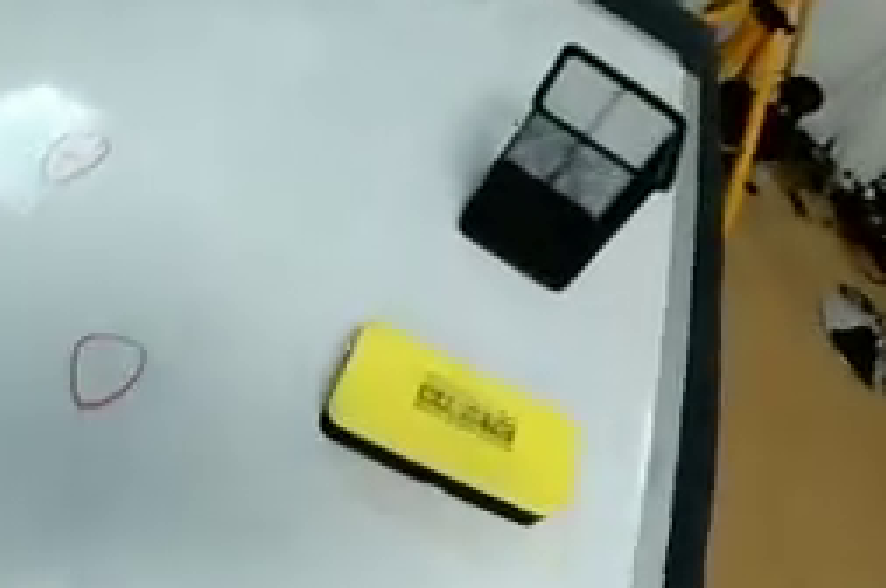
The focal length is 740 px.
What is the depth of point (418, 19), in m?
0.50
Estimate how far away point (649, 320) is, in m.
0.44
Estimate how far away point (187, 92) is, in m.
0.36
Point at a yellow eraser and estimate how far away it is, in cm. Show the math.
Location: (414, 407)
Edge pixels: (341, 373), (571, 485)
Size in pixels = sqrt((571 - 341)**2 + (485 - 373)**2) = 256 px
Actual size ~ 10.7 cm
Distance = focal length * actual size / size in pixels = 740 * 10.7 / 256 = 30.9 cm
